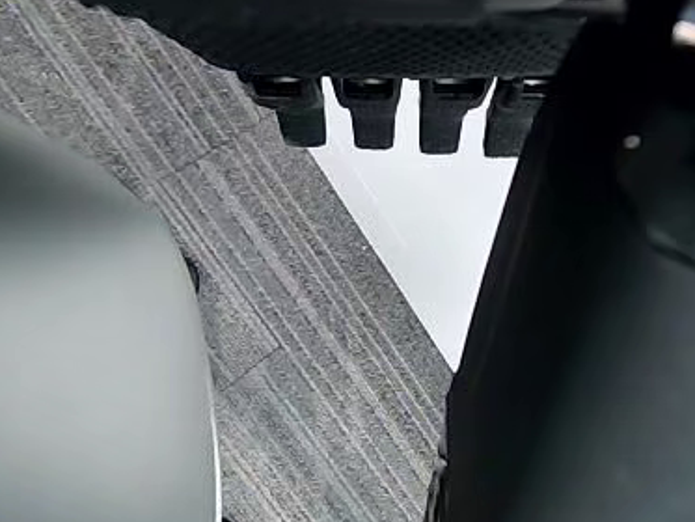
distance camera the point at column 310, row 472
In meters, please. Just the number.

0.634

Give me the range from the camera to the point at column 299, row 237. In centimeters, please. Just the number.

62.9

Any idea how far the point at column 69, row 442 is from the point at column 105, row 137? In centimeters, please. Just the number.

52.4

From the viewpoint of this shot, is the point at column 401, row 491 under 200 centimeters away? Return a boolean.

True

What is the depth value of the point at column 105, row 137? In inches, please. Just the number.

22.7

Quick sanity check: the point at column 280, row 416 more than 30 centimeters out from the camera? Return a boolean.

True

